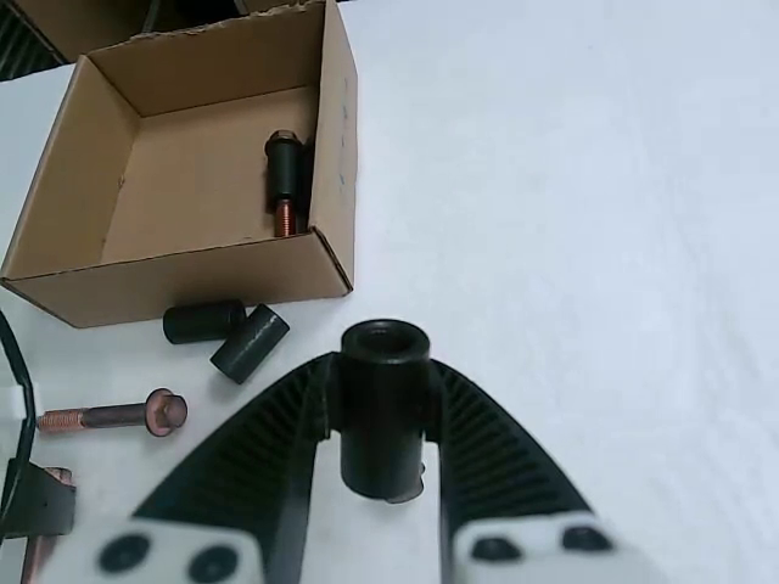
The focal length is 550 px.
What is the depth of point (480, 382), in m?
0.227
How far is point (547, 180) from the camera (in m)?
0.269
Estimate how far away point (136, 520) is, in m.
0.081
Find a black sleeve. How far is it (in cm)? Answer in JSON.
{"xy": [386, 408], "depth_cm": 12.5}
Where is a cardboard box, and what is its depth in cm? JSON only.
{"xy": [184, 286], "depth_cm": 25.0}
